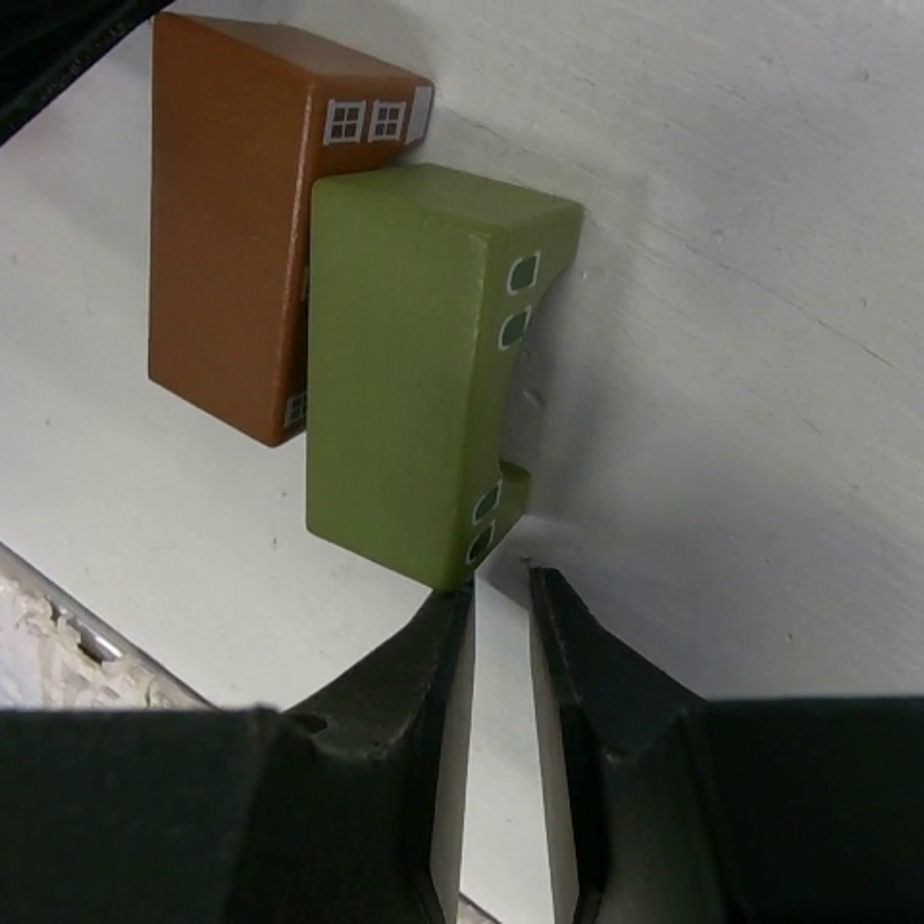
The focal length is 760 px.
- How should I move, left or right, to get my gripper in line with the brown block at (266,110)?
= left
- How far should the hand move laterally to line up with the green block at (434,258)? (in m) No need to be exact. Positive means right.
= -0.01
